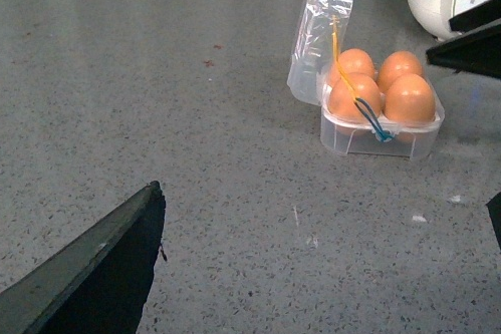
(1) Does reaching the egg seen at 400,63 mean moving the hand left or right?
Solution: right
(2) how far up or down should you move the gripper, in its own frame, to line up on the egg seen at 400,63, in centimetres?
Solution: down by 6.9 centimetres
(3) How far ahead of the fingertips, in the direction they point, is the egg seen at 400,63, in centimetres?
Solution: 24.7 centimetres
